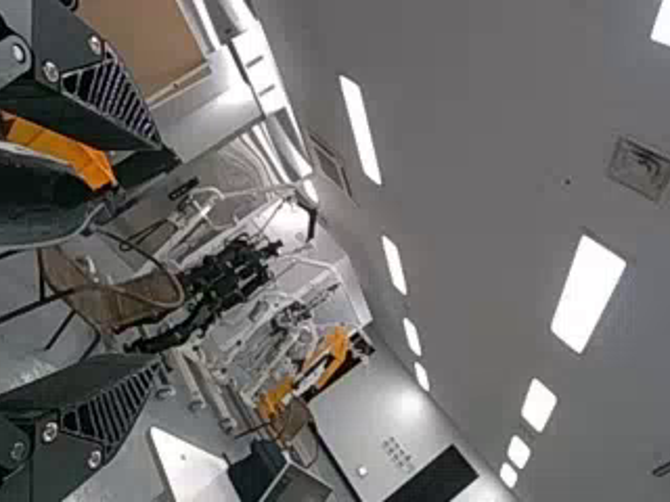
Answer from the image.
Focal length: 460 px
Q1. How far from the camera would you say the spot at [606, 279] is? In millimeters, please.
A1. 2643

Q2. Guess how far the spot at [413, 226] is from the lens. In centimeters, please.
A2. 477.5

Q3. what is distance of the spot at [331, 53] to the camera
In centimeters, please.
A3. 399.3

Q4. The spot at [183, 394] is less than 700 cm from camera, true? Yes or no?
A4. yes

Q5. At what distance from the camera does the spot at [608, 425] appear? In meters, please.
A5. 3.809

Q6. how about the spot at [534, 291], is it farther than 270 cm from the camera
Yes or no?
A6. yes

